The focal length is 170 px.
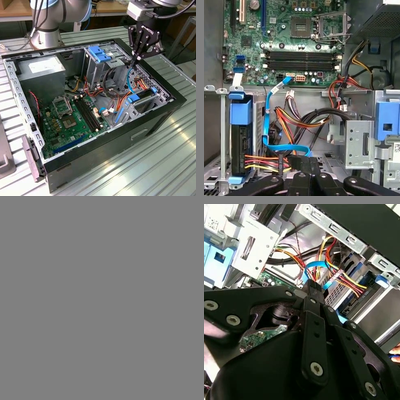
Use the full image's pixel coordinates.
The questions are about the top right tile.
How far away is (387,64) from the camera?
36.1 cm

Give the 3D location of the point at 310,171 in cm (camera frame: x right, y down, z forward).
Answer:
(0.6, 5.5, 12.4)

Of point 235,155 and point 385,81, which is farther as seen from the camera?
point 385,81

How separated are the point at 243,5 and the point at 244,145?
10.57 inches

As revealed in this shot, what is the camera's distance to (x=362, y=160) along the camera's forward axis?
0.21 metres

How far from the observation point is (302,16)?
341 millimetres

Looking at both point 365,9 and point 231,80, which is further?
point 231,80

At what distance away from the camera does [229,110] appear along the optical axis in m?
0.21

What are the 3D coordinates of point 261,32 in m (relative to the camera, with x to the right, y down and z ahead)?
(-0.081, -0.133, 0.339)

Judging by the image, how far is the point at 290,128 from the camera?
1.143ft

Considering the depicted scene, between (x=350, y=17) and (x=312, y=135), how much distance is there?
247mm

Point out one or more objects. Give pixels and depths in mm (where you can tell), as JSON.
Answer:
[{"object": "blue data cable", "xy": [266, 121]}, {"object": "disk", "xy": [240, 143], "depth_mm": 207}]

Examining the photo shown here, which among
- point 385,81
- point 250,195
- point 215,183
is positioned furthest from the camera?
point 385,81

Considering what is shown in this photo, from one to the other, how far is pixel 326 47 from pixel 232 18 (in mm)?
197

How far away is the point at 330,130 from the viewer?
30.6 cm

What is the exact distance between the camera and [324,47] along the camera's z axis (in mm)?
346

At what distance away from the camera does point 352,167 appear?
0.20m

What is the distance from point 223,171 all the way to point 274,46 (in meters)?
0.24
